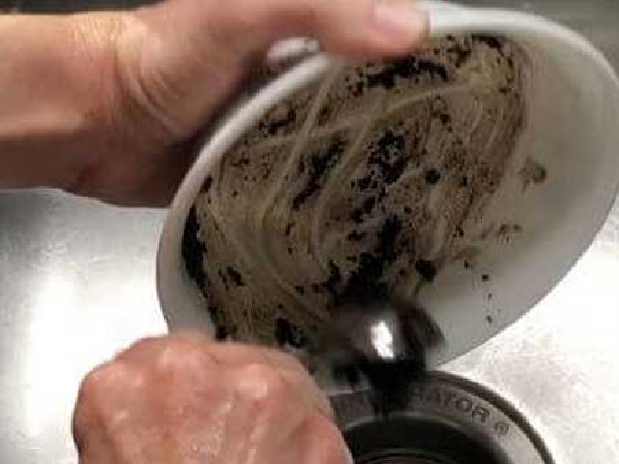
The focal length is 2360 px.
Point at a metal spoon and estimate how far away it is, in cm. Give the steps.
Location: (380, 346)
Opposite edges: (317, 345), (443, 344)
Span in pixels = √((443 − 317)² + (345 − 344)²) = 126 px
Actual span ≈ 4.3 cm
Distance from the camera = focal length × actual span ÷ span in pixels = 2360 × 4.3 ÷ 126 = 80.5 cm
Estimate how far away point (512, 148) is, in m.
0.762
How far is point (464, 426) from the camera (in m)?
0.873
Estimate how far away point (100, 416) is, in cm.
67.9
